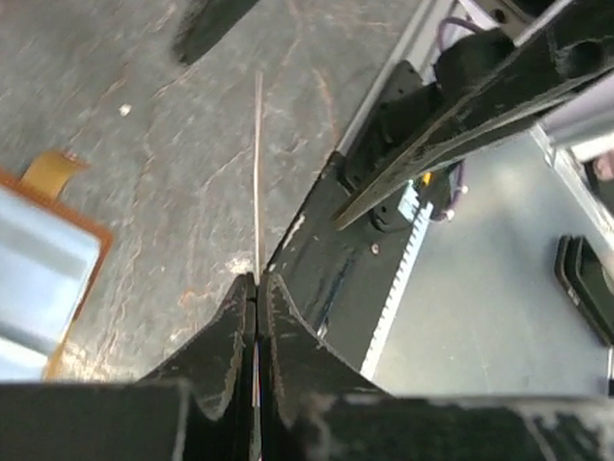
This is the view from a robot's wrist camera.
Estimate depth: the spot at pixel (437, 329).
It's 53.2 centimeters away.
is the spot at pixel (41, 69) closer than 70 centimeters to the camera
Yes.
Along the viewing direction, how far away is the spot at pixel (2, 146)?
Approximately 29.9 centimeters.
From this vantage point, how far off is the spot at pixel (97, 41)?
Close to 35.7 centimeters.
Give me the depth of the spot at pixel (215, 28).
It's 17.3 centimeters away.
